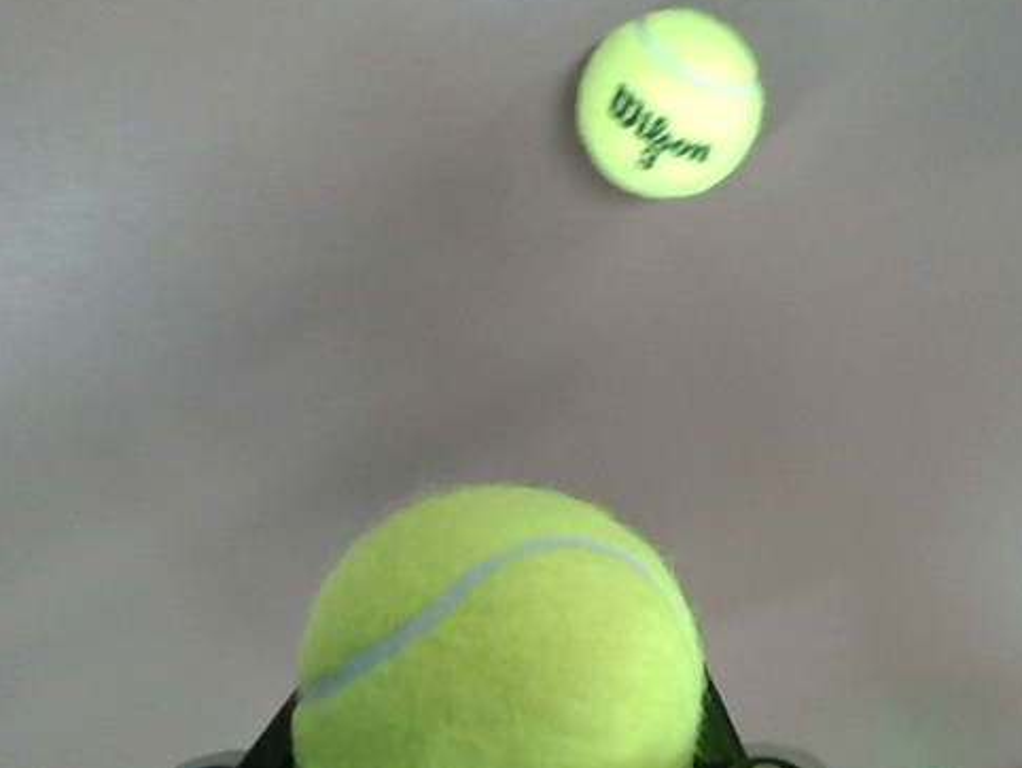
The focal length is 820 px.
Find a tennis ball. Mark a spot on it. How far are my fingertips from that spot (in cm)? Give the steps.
Where the fingertips would meet: pixel (508, 694), depth ~ 16.4 cm
Tennis ball: pixel (499, 709), depth ~ 10.1 cm
Forward = object depth - fingertip depth = 10.1 - 16.4 = -6.3 cm
Right of the fingertips ~ 0.3 cm
Down from the fingertips ~ -2.1 cm
Straight-line distance = sqrt(forward**2 + right**2 + down**2) = sqrt((-6.3)**2 + 0.3**2 + (-2.1)**2) = 6.6 cm
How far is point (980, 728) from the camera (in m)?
0.517
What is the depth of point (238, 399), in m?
0.395
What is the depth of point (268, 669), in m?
0.477
